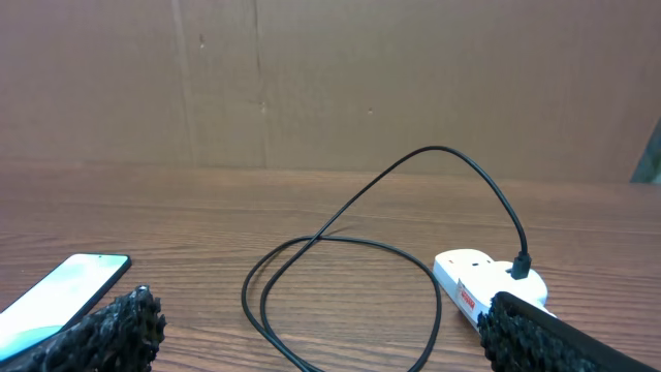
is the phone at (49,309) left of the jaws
Yes.
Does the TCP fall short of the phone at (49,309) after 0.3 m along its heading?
No.
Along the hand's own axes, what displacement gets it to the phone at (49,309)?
0.270 m left; 0.171 m down; 0.168 m forward.
